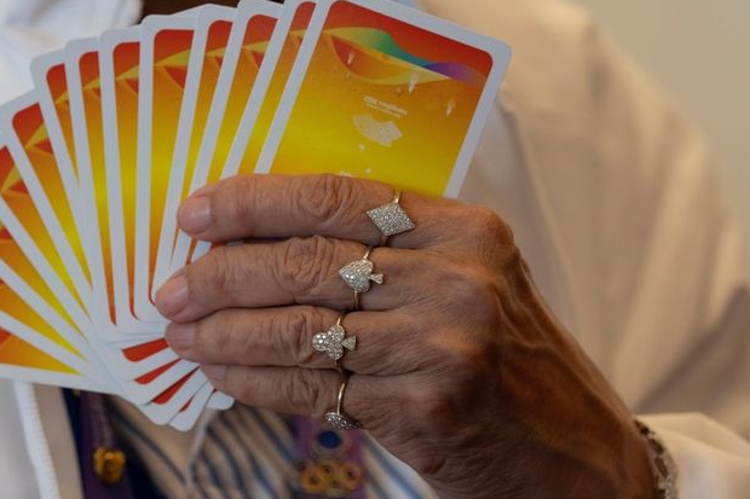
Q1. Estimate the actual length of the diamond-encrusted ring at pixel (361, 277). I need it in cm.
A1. 2.0 centimetres

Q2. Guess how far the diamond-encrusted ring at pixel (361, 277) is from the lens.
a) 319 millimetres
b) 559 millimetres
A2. b

